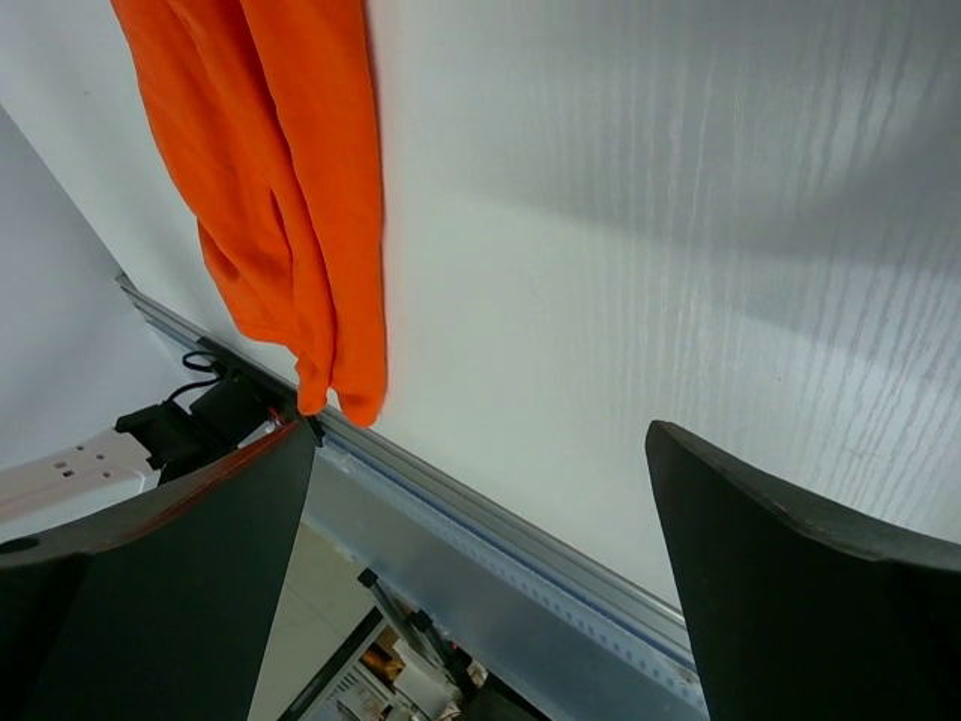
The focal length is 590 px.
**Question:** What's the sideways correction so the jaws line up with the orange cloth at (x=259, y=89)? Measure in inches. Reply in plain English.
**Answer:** 3.6 in to the left, approximately.

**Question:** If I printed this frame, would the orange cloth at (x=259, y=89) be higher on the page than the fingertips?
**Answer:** Yes.

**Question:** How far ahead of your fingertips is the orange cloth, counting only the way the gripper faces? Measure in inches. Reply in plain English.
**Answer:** Something like 6.3 in.

